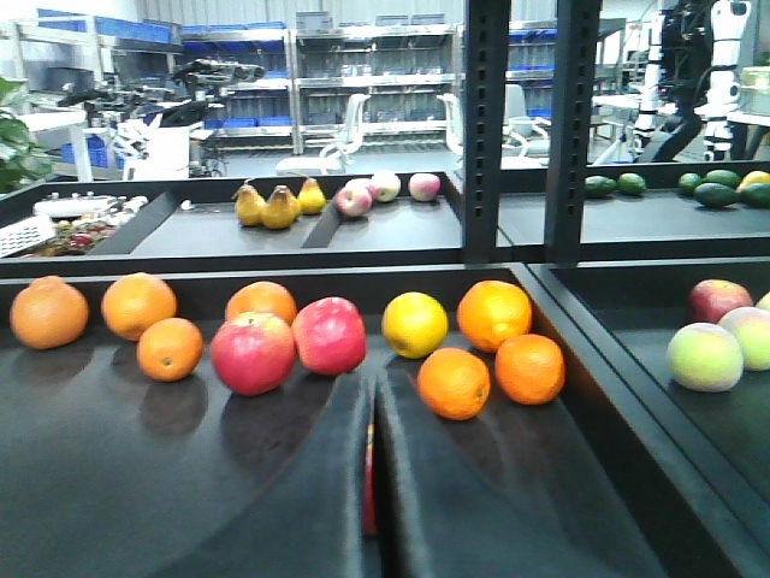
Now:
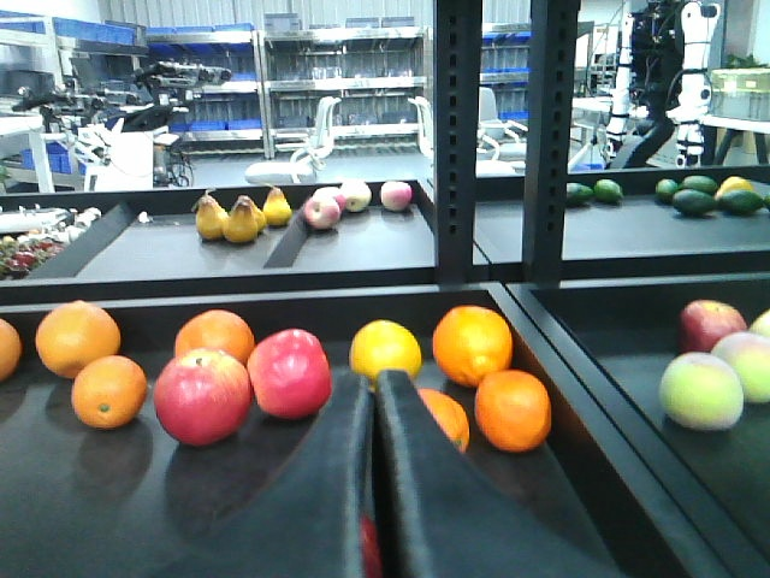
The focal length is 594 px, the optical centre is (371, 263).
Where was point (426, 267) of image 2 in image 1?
[453, 249]
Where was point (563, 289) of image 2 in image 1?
[581, 268]
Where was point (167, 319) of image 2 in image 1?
[215, 292]
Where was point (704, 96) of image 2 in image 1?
[733, 93]
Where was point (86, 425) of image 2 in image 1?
[149, 377]
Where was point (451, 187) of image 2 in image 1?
[478, 173]
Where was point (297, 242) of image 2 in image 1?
[331, 228]
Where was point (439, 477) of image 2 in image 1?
on the gripper
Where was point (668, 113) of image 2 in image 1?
[696, 110]
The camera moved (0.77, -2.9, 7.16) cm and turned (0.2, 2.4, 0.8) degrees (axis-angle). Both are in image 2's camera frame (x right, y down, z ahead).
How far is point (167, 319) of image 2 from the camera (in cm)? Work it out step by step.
Same point in image 1: (215, 292)
Lens distortion: small
Corrected for the turn = (215, 292) rotated by (-0.2, -2.4, -0.8) degrees = (189, 297)
Parallax in x = 189 − 167 = 22 px
Pixels from centre = 189 − 371 = -182 px
Depth = (focal length × move right − pixels from centre × move ahead) ÷ parallax = (594 × 0.77 − (-182) × 7.16) ÷ 22 = (457.38 − (-1303.12)) ÷ 22 = 1760.5 ÷ 22 = 80.0 cm
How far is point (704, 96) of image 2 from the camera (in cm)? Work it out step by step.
Same point in image 1: (733, 93)
Lens distortion: small
Corrected for the turn = (733, 93) rotated by (-0.2, -2.4, -0.8) degrees = (697, 95)
Parallax in x = 697 − 704 = -7 px, too small to triangulate
Depth ≈ 228.8 cm
